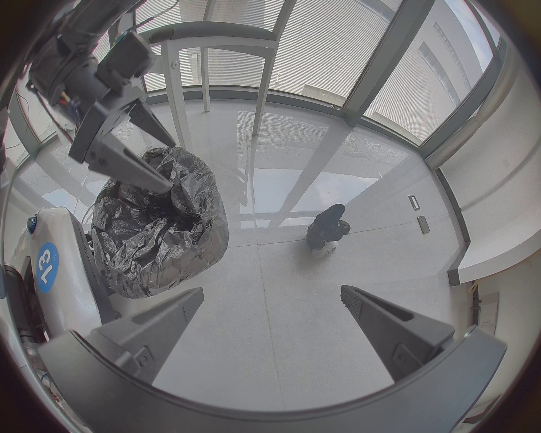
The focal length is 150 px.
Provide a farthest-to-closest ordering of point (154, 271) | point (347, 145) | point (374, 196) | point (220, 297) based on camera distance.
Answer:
1. point (347, 145)
2. point (374, 196)
3. point (220, 297)
4. point (154, 271)

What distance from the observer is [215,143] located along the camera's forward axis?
0.569m

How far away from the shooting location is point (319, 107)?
851 mm

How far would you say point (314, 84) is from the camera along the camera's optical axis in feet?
2.488

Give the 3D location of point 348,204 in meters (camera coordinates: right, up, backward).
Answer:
(0.338, 0.052, -0.585)

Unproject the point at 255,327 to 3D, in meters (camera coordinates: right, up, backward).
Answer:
(-0.042, -0.305, -0.341)

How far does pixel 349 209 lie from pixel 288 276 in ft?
1.271

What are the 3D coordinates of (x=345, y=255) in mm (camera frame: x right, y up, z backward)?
(271, -140, -484)

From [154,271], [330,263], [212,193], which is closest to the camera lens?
[154,271]

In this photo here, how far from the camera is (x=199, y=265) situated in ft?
0.626

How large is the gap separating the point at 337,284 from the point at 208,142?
2.467 feet

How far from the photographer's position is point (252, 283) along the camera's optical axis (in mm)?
390

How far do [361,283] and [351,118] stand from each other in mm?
1089

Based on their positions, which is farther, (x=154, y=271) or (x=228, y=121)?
(x=228, y=121)

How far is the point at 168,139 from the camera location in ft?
0.525

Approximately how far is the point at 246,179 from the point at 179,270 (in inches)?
16.34

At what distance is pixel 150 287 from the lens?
0.153 m

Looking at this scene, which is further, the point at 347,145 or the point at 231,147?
the point at 347,145

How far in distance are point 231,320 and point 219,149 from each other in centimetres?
61.3

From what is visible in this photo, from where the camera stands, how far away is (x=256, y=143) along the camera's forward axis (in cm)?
61.7

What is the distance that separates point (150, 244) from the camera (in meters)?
0.167

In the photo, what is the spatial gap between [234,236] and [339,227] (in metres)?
0.297

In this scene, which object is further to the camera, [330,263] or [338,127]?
[338,127]
